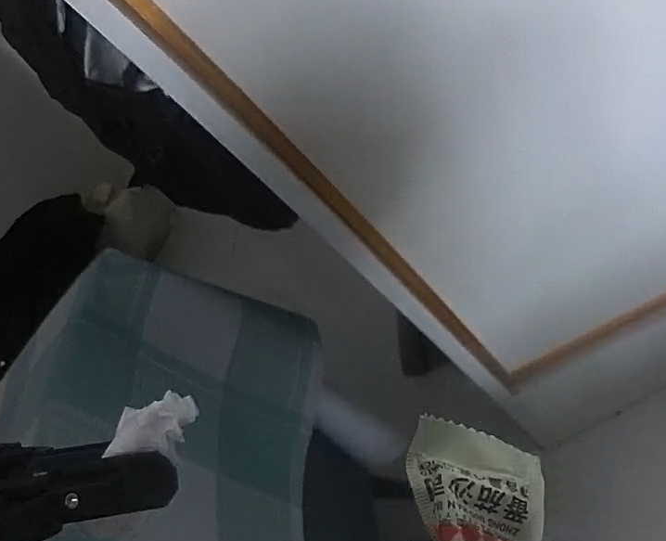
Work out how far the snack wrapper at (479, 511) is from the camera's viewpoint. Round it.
Approximately 0.12 meters.
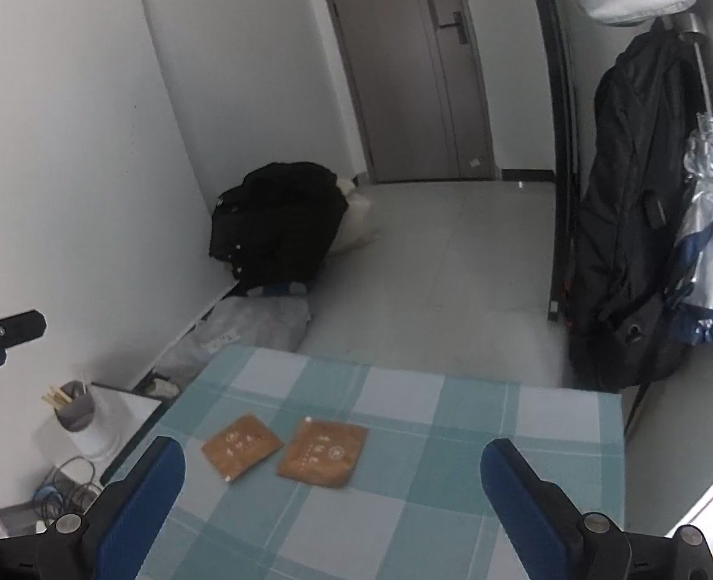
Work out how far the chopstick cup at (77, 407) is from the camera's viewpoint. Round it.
Approximately 0.68 meters.
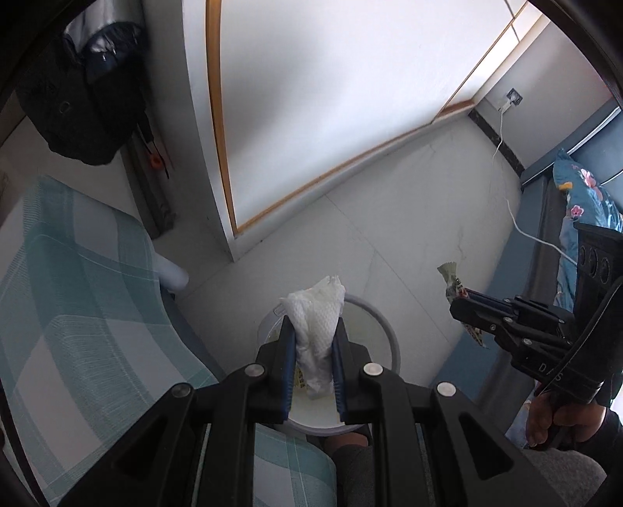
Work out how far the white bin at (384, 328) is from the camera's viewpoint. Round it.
Approximately 0.32 meters.
